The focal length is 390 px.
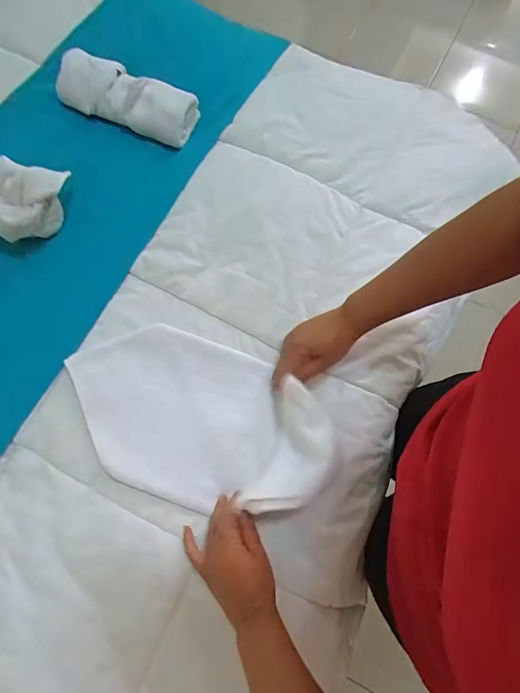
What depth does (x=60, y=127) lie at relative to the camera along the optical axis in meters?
0.708

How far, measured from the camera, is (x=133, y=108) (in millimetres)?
633

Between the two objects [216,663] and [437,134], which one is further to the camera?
[437,134]

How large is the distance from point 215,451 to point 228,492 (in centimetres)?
5.5

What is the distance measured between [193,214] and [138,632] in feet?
1.835

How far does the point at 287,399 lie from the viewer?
50.0 cm

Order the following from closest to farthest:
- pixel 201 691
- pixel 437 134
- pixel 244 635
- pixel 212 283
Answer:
1. pixel 244 635
2. pixel 201 691
3. pixel 212 283
4. pixel 437 134

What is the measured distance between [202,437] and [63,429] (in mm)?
186

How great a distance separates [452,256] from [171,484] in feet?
1.399

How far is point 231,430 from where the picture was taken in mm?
533

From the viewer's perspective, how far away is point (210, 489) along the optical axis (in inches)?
20.12

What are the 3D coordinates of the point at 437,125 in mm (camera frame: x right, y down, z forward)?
(298, -371, 659)

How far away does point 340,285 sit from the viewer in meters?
0.597

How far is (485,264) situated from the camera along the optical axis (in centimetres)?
39.0

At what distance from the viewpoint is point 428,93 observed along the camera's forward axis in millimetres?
679

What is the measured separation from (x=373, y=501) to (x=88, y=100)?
758 mm

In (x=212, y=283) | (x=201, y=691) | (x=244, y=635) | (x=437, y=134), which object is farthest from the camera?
(x=437, y=134)

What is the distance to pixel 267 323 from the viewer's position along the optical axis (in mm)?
589

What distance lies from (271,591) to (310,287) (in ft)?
1.309

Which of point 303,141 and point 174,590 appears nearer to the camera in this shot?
point 174,590

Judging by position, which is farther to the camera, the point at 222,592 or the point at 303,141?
the point at 303,141

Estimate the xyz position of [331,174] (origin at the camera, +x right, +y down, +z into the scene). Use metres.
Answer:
(0.116, -0.280, 0.639)

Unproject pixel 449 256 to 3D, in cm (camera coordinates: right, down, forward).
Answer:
(19.6, -9.3, 40.4)
